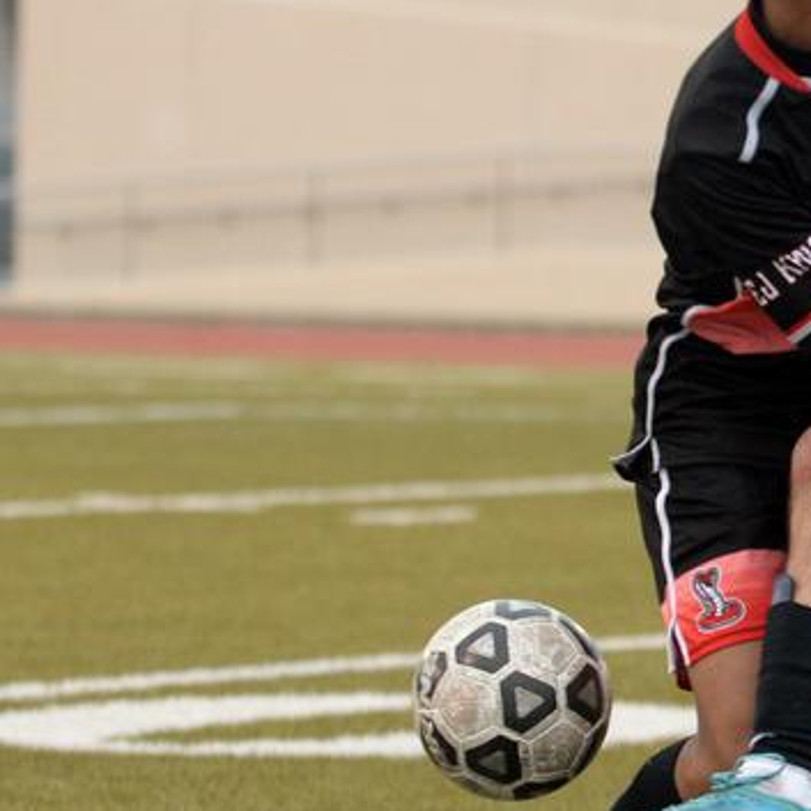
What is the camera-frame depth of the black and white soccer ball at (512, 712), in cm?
1109.4
